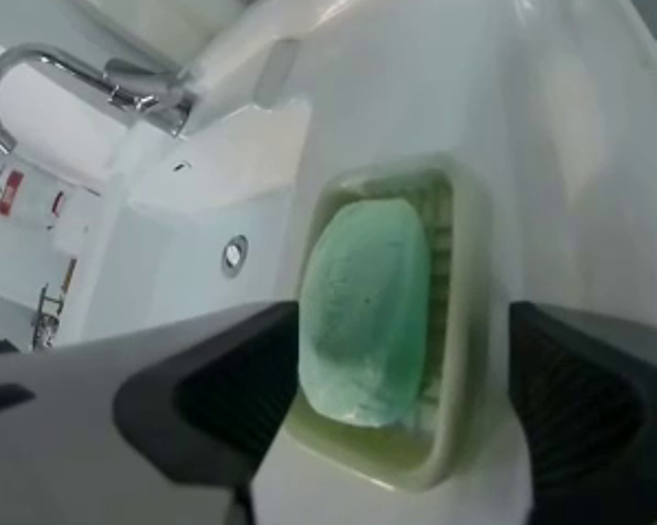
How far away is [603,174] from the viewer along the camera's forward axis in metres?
0.080

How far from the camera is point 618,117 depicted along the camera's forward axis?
7.4 cm

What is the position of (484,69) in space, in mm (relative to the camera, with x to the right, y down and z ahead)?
(76, -92, 131)

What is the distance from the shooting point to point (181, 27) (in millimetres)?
485

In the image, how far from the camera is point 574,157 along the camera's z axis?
0.090m

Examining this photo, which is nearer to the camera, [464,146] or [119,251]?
[464,146]

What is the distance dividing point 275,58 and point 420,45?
0.183 meters

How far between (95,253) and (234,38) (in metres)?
0.594

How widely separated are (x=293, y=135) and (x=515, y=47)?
22.1 cm

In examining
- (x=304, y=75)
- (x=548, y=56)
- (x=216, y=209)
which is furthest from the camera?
(x=216, y=209)

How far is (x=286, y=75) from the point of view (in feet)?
0.920

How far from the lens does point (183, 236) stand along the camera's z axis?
66.0 cm

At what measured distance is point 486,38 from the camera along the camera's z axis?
0.132 metres

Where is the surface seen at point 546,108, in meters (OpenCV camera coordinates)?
(0.085, -0.055, 0.101)

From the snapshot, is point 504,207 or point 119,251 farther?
point 119,251

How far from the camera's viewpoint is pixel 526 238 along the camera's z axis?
0.343ft

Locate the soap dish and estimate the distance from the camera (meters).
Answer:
[460, 334], 0.111 meters

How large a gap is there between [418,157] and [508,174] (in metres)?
0.048
